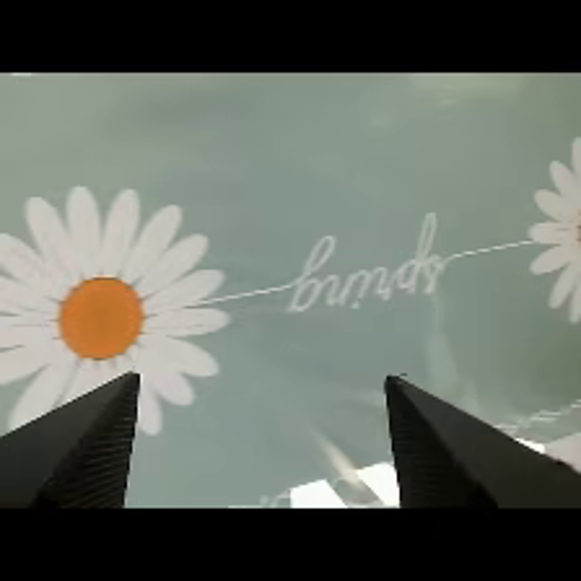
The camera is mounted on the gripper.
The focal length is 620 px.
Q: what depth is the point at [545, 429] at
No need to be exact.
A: 0.40 m
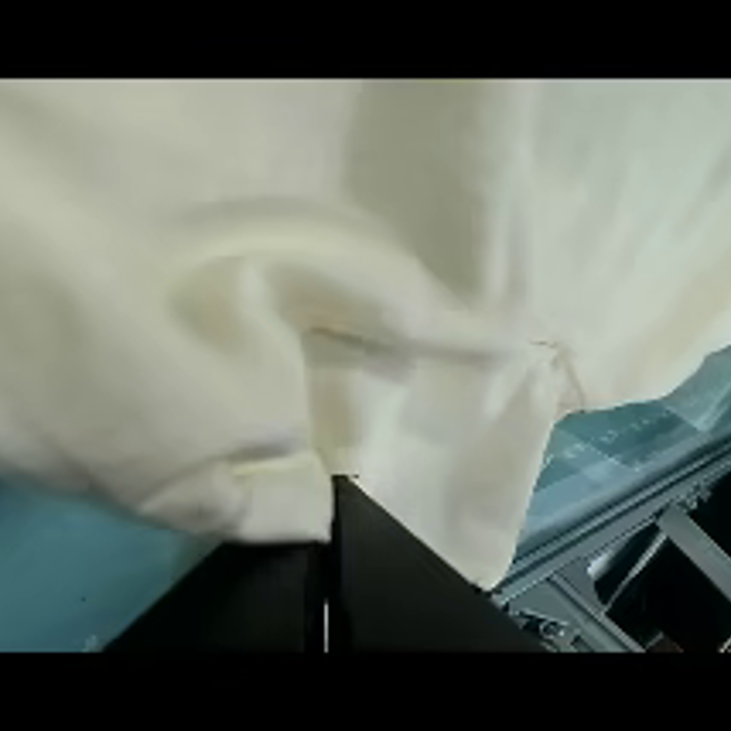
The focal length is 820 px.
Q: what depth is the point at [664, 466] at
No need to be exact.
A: 0.52 m
